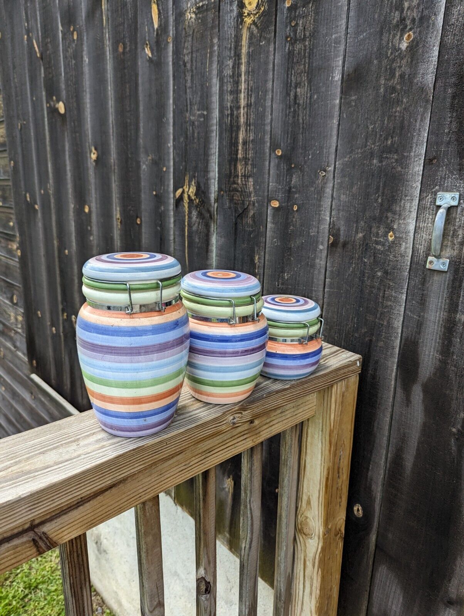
Compute the depth of the striped lid located at x=131, y=266 in camera coordinates. Use mm.

704 mm

Compared with the ceramic canister located at x=133, y=340, is the spot at x=439, y=471 farther from the camera? (Y/N)

Y

What's the depth to the spot at x=232, y=344? Use mm.

803 mm

Let me know the depth of the spot at x=44, y=495. Use mm.

669 mm

